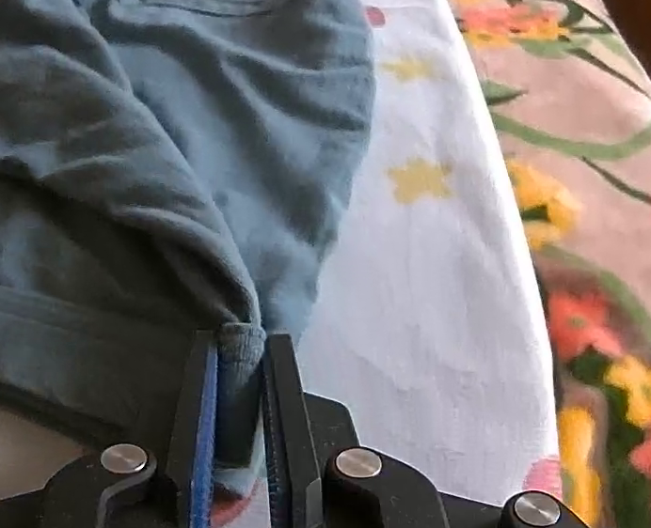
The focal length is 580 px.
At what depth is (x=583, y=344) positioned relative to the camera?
1.475 feet

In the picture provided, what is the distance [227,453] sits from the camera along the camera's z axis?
118mm

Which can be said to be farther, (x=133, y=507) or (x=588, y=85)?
(x=588, y=85)

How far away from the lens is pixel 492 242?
7.01 inches

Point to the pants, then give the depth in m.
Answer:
(142, 147), 0.175 m

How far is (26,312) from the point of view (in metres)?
0.150

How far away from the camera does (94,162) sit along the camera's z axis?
0.172 metres

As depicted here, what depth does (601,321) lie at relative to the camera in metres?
0.463

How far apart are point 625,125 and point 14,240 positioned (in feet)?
2.334

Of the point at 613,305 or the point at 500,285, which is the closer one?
the point at 500,285

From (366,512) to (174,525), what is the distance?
0.088ft

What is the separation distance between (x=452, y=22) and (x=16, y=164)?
0.758ft

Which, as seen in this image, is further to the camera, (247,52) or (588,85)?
(588,85)

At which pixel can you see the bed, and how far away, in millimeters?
[443, 251], 177 millimeters

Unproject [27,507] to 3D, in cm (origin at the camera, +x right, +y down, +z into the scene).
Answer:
(-4.1, 3.7, 7.1)

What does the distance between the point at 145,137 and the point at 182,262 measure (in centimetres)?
5.6

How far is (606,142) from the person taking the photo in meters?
0.636

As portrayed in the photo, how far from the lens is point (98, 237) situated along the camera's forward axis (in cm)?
16.5

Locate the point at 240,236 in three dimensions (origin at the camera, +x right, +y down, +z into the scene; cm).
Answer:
(-2.6, -0.8, 17.4)
